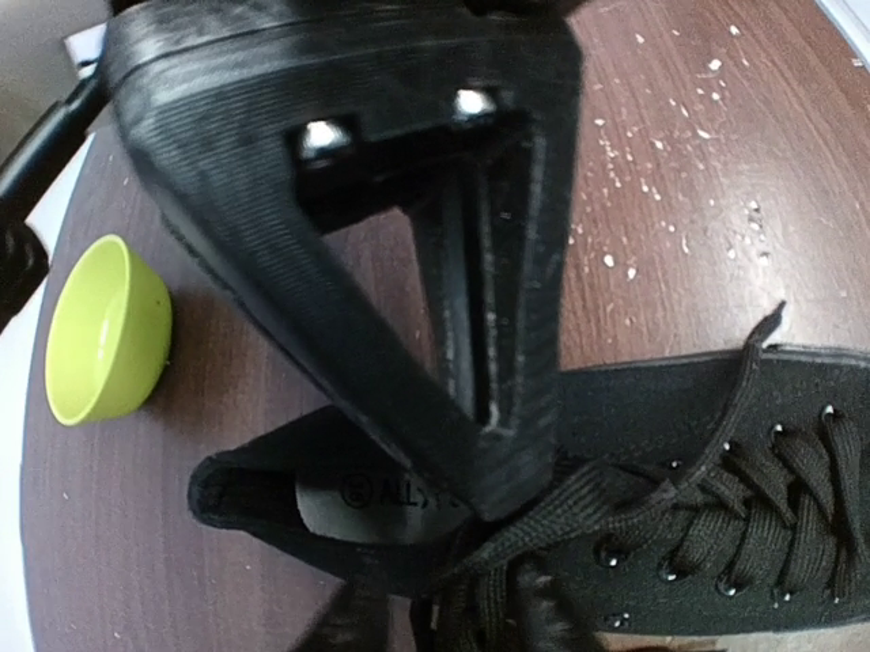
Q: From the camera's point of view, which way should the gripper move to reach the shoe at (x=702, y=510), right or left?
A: Right
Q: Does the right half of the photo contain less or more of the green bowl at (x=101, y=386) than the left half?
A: Less
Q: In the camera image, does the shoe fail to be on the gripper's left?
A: Yes
